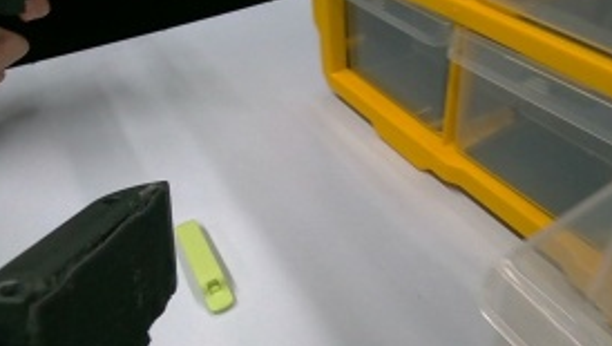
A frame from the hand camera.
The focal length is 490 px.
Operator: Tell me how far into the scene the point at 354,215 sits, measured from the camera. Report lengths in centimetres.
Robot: around 29.8 cm
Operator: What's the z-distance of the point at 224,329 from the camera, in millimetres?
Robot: around 248 mm
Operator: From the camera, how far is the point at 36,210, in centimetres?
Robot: around 33.1 cm
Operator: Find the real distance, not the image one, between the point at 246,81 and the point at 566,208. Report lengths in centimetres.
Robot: around 28.6 cm
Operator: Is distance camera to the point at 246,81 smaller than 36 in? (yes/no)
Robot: yes
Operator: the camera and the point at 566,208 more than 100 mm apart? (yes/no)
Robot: yes
